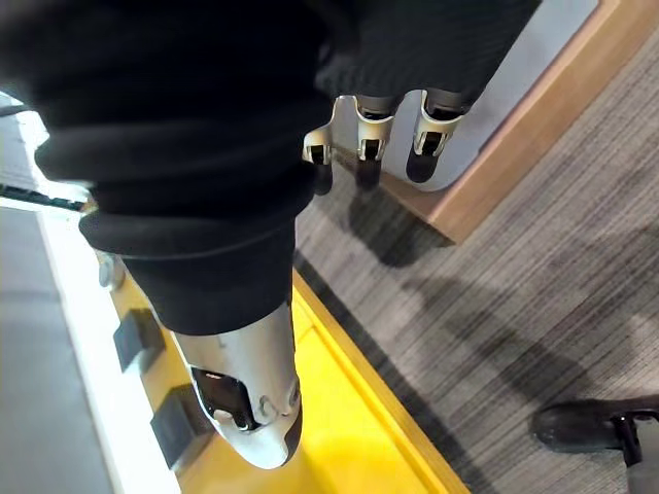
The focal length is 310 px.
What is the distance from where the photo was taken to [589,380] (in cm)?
45.7

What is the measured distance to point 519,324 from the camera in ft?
1.68

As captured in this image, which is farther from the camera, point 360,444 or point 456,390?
point 456,390

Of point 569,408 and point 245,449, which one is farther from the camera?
point 569,408

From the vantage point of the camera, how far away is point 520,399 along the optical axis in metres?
0.50

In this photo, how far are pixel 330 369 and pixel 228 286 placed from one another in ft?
1.36

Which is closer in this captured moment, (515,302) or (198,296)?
(198,296)

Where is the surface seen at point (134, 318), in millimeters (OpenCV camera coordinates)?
(-404, 130, 684)

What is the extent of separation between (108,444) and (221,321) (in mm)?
1160

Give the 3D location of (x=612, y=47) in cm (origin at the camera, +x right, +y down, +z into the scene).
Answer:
(36.8, -26.6, 39.0)

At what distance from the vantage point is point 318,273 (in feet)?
2.41

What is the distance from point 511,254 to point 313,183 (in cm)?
55.9

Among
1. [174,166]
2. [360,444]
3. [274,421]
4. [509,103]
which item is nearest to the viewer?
[174,166]

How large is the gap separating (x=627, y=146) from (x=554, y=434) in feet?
1.45

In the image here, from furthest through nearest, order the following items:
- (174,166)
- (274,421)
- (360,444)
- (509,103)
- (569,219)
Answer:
(569,219) → (360,444) → (509,103) → (274,421) → (174,166)

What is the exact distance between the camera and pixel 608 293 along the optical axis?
1.503 feet

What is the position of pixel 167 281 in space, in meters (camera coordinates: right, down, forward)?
(-0.030, 0.005, 0.062)

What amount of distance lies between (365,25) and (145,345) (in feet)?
2.44

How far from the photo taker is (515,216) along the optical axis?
53.1 centimetres

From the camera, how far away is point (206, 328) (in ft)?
0.23

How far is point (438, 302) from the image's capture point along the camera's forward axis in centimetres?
58.3

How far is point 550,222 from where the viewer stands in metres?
0.51

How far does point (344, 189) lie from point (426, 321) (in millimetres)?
341
